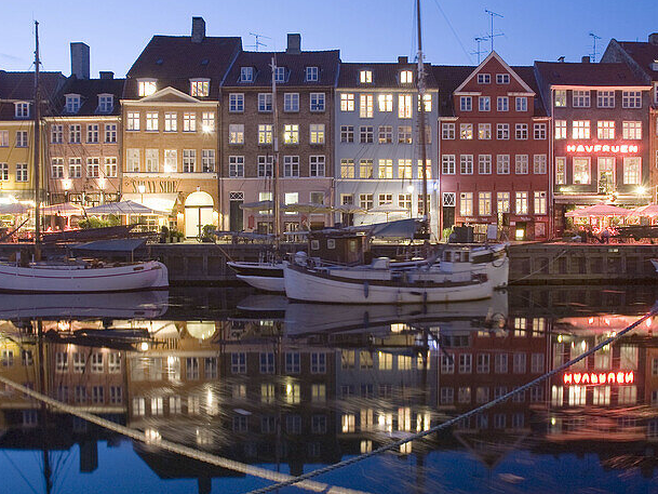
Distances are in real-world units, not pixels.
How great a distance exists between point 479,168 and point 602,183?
7978mm

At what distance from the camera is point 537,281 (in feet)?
118

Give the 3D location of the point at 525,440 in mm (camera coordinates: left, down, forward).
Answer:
(-2604, 2559, 9598)

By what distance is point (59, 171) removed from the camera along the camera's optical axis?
48776mm

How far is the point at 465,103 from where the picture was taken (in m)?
47.6

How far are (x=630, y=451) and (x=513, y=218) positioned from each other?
127 ft

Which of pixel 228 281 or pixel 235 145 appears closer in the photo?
pixel 228 281

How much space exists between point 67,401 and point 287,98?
38.2 m

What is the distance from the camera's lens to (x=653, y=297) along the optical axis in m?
30.7

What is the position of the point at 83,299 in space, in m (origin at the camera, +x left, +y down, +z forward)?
(9.83, 2.12, 29.74)

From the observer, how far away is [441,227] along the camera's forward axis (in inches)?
1841

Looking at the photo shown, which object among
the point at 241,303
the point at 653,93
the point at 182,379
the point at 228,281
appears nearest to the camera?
the point at 182,379

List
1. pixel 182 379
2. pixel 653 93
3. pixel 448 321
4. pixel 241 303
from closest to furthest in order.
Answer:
1. pixel 182 379
2. pixel 448 321
3. pixel 241 303
4. pixel 653 93

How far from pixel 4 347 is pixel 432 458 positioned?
12.7 m

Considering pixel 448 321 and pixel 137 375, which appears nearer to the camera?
pixel 137 375

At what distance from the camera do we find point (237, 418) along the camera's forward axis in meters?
10.9

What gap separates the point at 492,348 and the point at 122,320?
12.0m

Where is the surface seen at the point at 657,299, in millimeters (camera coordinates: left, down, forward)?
(-13447, 2168, 29463)

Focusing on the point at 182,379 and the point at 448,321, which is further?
the point at 448,321

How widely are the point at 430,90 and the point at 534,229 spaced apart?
11.2 meters

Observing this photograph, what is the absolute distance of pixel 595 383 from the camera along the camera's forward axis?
42.8 ft

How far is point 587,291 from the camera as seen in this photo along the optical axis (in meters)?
33.8

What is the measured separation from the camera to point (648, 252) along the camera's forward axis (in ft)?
123
